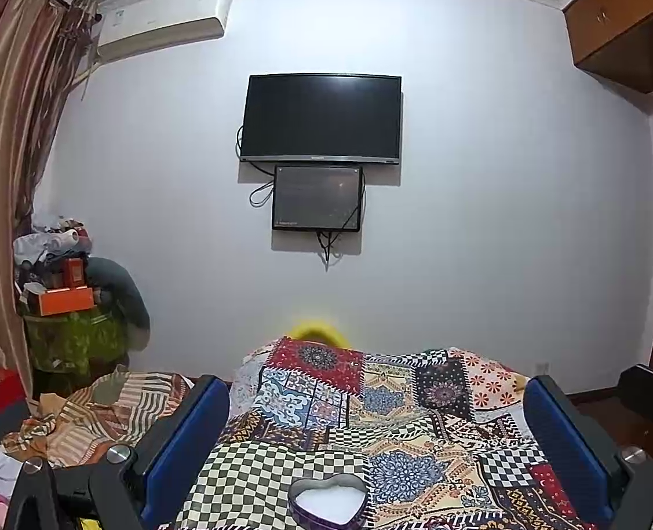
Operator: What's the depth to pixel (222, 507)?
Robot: 0.36 meters
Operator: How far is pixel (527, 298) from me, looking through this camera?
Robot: 1.60 meters
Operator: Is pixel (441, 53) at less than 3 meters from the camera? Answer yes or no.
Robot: yes
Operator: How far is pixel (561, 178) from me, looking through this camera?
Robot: 1.54 meters
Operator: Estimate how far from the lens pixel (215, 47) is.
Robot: 1.60 meters
